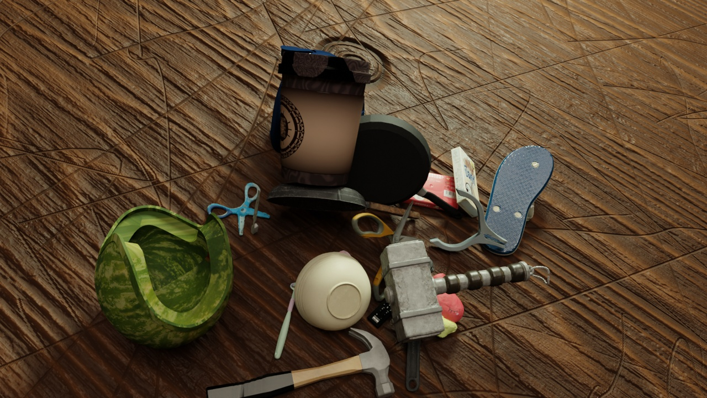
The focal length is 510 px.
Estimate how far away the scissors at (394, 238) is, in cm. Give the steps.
Edge pixels: (363, 212), (380, 301)
Actual size across the view: about 18.3 cm
Apparent size = sqrt((380 - 363)^2 + (301 - 212)^2) = 91 px
Distance = focal length * actual size / apparent size = 510 * 18.3 / 91 = 102.6 cm
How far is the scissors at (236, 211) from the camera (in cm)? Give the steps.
Edge pixels: (208, 214), (258, 186)
Actual size across the view: about 12.5 cm
Apparent size = sqrt((258 - 208)^2 + (214 - 186)^2) = 57 px
Distance = focal length * actual size / apparent size = 510 * 12.5 / 57 = 111.8 cm
